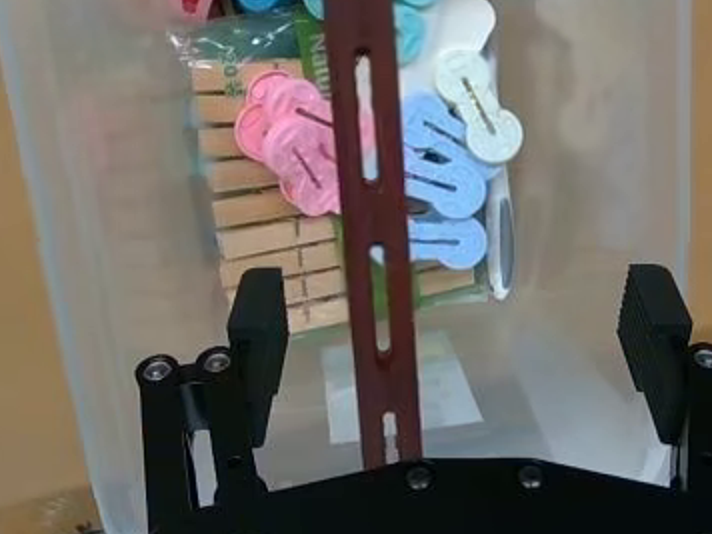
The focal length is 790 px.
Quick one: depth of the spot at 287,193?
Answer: 34.8 centimeters
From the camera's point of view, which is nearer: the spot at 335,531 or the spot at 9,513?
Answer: the spot at 335,531
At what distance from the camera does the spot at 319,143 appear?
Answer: 33.4 centimeters
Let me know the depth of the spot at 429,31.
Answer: 33.5 centimeters
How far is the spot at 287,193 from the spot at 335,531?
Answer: 24.4 centimeters
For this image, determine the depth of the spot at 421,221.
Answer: 35.2 centimeters
